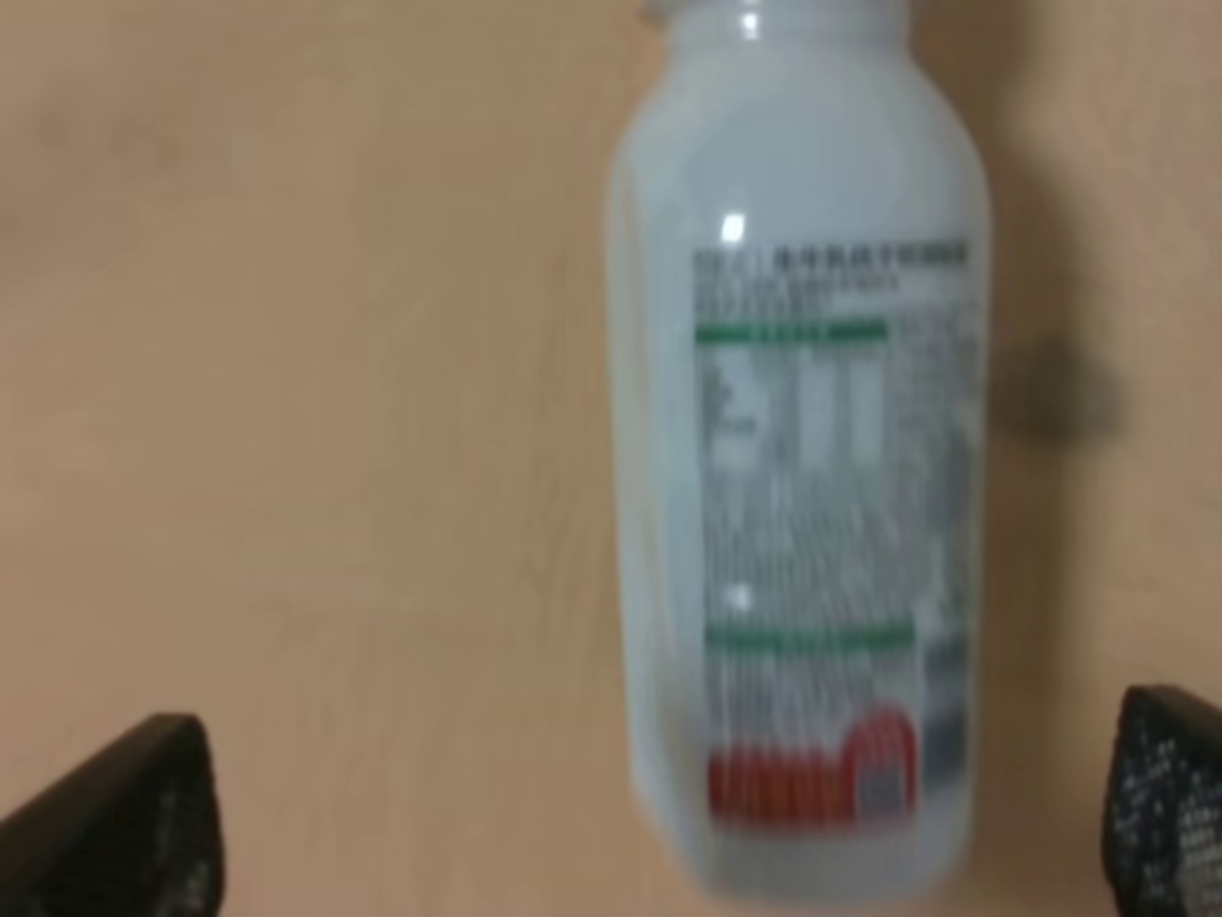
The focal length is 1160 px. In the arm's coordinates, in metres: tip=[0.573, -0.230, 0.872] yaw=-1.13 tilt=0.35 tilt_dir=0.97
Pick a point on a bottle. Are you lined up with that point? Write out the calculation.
Bottle: pixel (799, 199)
Where the gripper would land: (683, 625)
Gap right in the picture ≈ 0.015 m
Gap up in the picture ≈ 0.062 m
Picture right, in the arm's axes = (cos(yaw), sin(yaw)) = (cos(-1.13), sin(-1.13)) = (0.427, -0.904)
Picture up, in the arm's axes = (-sin(yaw), cos(yaw)) = (0.904, 0.427)
Move = gap right * picture right + gap up * picture up = 0.015 * (0.427, -0.904) + 0.062 * (0.904, 0.427) = (0.062, 0.013) m
New position = tip + move = (0.573, -0.230) + (0.062, 0.013) = (0.635, -0.217) m
Distance to move = sqrt(0.062^2 + 0.013^2) = 0.063 m
Lined up (within 0.02 m)? 0.063 >= 0.02, so no
